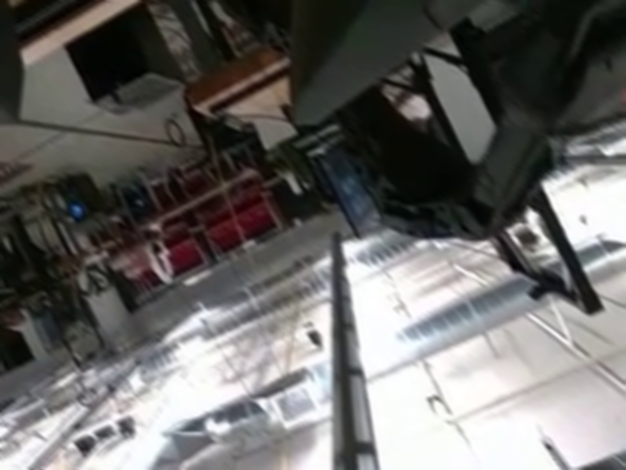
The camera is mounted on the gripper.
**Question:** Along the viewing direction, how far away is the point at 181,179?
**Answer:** about 5.44m

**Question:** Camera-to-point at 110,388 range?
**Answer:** about 5.45m

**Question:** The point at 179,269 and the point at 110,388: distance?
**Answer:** about 1.08m

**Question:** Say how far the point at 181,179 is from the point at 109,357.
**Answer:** about 1.51m

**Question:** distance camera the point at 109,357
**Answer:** about 5.45m

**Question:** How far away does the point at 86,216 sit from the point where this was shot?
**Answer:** about 5.34m

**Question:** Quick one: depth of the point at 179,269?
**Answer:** about 5.53m

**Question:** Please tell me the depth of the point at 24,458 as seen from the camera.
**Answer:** about 5.26m

